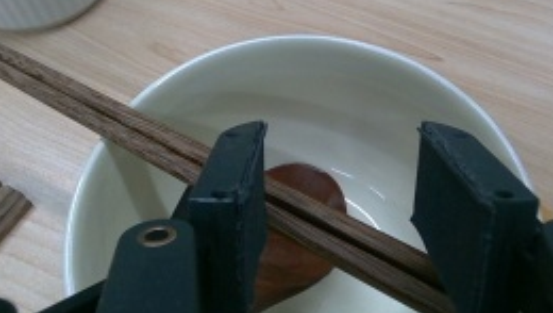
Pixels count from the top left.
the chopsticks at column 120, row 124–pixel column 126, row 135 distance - 0.4 centimetres.
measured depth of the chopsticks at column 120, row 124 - 13.0 centimetres.
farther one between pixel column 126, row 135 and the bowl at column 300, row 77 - The bowl at column 300, row 77.
